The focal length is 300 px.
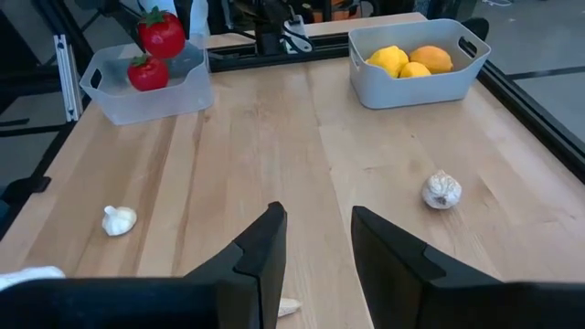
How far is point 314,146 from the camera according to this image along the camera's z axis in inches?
17.23

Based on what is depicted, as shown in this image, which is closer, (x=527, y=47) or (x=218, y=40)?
(x=218, y=40)

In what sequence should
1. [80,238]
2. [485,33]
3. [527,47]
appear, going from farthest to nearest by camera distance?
[527,47], [485,33], [80,238]

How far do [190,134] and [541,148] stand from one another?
51.4 cm

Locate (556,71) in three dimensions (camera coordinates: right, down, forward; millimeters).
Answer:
(1762, -639, 1974)

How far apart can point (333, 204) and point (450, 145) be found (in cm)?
19.7

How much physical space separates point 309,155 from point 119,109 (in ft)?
1.061

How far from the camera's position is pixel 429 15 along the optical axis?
1948mm

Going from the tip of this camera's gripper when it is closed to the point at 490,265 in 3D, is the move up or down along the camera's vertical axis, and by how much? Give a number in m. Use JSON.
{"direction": "down", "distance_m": 0.082}

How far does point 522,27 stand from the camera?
246.4 centimetres

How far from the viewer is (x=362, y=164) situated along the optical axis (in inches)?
16.06

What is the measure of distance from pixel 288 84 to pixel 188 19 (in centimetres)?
19.8

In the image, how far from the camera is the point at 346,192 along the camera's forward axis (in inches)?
14.82

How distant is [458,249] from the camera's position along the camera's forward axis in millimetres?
314

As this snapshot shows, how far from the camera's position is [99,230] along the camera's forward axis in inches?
14.24

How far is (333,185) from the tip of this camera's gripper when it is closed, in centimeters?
28.0

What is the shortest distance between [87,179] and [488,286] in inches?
19.75

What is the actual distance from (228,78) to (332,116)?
0.797 ft

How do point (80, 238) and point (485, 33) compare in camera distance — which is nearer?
point (80, 238)

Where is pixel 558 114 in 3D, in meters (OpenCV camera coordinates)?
(1.518, -0.298, 1.683)

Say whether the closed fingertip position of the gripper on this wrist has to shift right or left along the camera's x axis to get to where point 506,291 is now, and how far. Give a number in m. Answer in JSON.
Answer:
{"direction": "right", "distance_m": 0.019}

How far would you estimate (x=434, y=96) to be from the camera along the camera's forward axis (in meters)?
0.476

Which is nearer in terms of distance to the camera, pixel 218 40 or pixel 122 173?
pixel 122 173

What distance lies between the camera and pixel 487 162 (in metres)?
0.394

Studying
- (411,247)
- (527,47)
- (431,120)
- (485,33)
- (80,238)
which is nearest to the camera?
(411,247)

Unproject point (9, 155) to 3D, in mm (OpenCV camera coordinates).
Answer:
(-1808, -69, 1865)

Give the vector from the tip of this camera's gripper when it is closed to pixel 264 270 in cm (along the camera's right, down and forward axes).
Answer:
(-1.7, 0.3, -4.8)
